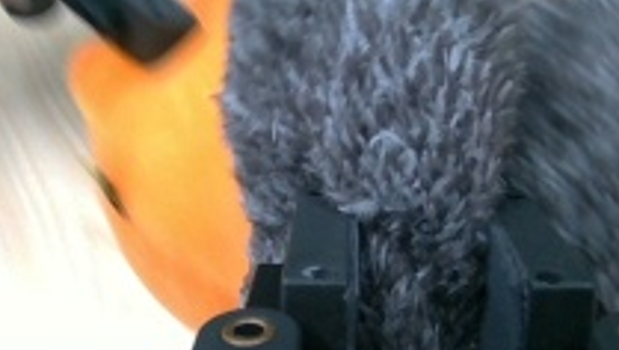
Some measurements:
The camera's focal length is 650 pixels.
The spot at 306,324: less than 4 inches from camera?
Yes
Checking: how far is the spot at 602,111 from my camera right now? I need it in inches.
The spot at 602,111 sits about 3.6 inches away.
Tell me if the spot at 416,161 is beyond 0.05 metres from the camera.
Yes
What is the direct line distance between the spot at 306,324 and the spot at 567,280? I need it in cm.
Looks like 2.9 centimetres.
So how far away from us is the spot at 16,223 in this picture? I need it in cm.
That's 26.2 centimetres.
